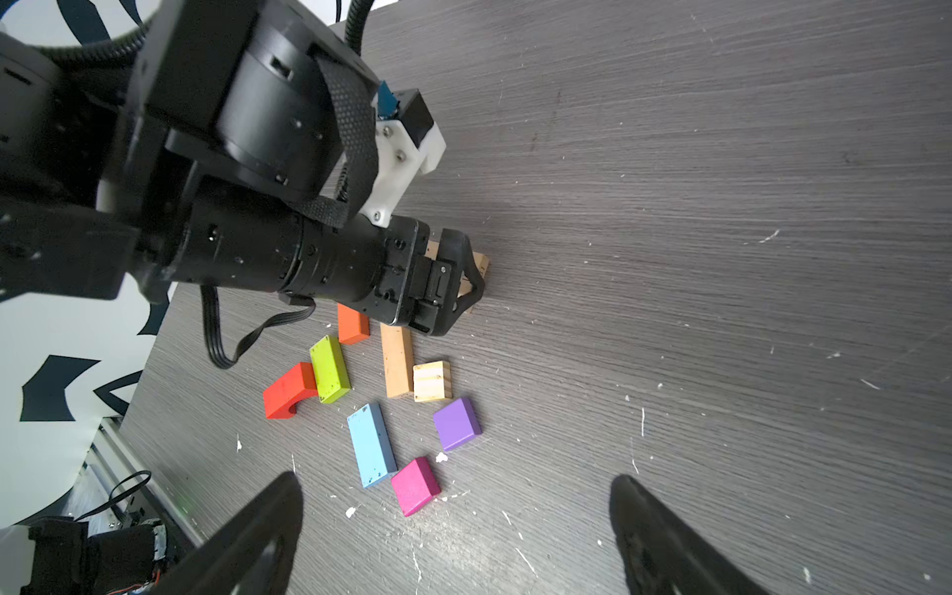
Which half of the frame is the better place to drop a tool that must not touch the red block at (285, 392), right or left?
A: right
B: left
A: right
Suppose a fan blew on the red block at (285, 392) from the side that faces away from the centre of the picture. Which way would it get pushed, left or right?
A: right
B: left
A: right
